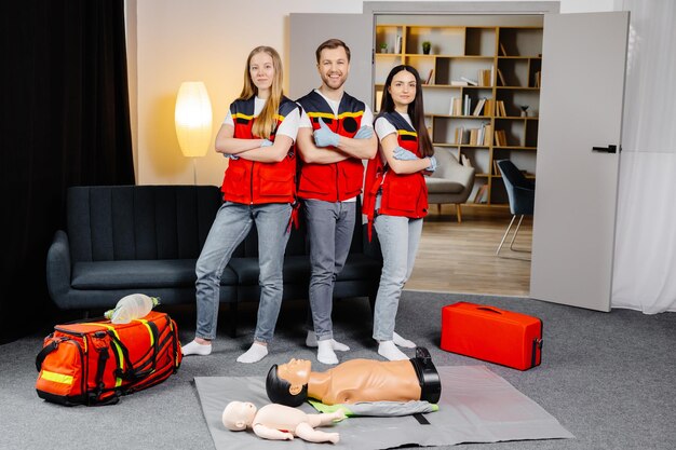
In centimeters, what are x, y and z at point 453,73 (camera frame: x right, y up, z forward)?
(149, 196, 1011)

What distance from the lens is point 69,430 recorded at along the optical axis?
2887 millimetres

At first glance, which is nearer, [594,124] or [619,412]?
[619,412]

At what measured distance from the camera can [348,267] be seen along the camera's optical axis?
4.28 metres

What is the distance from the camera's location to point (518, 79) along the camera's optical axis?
32.9ft

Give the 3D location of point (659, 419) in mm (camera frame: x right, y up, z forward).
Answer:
(1284, -777, 3125)

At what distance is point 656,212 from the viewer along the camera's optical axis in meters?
5.10

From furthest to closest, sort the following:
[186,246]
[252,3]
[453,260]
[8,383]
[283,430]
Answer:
[453,260], [252,3], [186,246], [8,383], [283,430]

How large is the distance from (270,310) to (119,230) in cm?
121

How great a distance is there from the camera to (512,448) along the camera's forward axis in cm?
281

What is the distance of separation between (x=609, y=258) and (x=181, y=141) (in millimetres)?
2937

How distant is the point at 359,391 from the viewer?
3.08 meters

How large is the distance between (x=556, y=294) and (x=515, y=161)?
17.0 ft

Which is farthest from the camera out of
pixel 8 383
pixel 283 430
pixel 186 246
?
pixel 186 246

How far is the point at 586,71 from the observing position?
4996mm

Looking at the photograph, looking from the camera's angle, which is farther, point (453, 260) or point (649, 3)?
point (453, 260)

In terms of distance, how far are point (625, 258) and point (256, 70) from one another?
2.95m

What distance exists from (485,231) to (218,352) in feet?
16.5

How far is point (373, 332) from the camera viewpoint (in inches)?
163

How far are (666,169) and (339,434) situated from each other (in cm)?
322

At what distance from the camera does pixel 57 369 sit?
3.08 metres

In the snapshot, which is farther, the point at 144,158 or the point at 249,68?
the point at 144,158

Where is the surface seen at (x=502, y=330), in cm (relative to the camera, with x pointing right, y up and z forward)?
(79, -51, 377)
